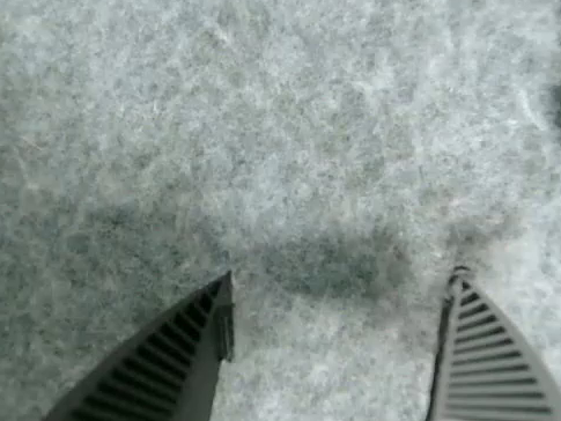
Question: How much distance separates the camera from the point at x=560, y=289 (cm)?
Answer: About 12.9 centimeters.

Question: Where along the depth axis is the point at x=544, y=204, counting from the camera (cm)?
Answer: It's about 13.1 centimeters away.

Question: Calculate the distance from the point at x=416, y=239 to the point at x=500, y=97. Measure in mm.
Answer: Just about 41 millimeters.

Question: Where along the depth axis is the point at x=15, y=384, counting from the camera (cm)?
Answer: That's 12.0 centimeters.

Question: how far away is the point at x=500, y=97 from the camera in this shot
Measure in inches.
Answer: About 5.2 inches.

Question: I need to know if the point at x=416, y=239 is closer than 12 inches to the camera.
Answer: yes

